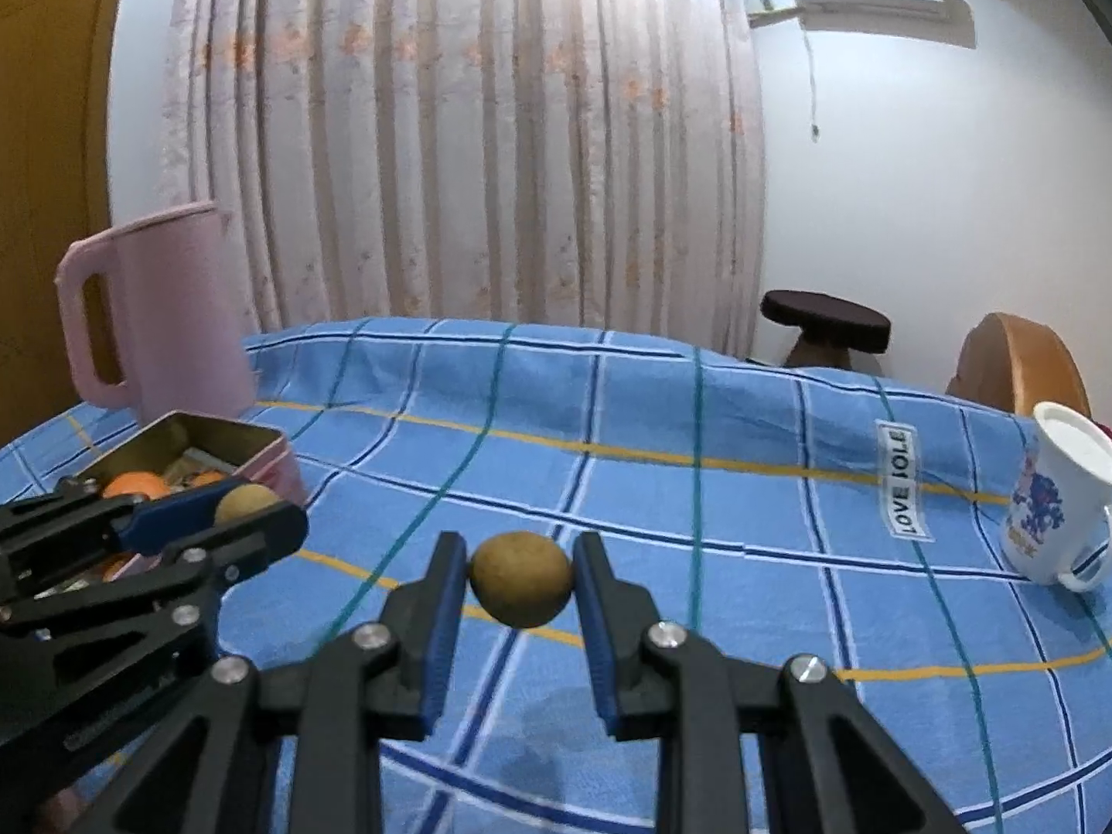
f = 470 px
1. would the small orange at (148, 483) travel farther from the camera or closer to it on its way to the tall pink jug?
Farther.
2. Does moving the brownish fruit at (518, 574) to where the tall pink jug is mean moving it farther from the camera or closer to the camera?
Farther.
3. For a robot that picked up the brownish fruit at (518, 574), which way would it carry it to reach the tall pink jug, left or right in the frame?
Left.
